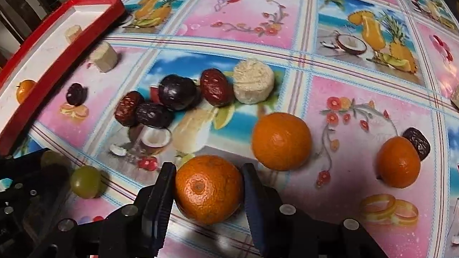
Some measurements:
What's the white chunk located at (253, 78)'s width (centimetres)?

The white chunk located at (253, 78) measures 2.9 cm across.

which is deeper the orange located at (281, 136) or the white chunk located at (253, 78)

As for the orange located at (281, 136) and the white chunk located at (253, 78), the farther away is the white chunk.

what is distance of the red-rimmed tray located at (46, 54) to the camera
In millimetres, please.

The red-rimmed tray located at (46, 54) appears at a camera distance of 289 mm.

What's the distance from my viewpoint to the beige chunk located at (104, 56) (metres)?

From the viewpoint of this photo, the beige chunk located at (104, 56) is 0.206 m away.

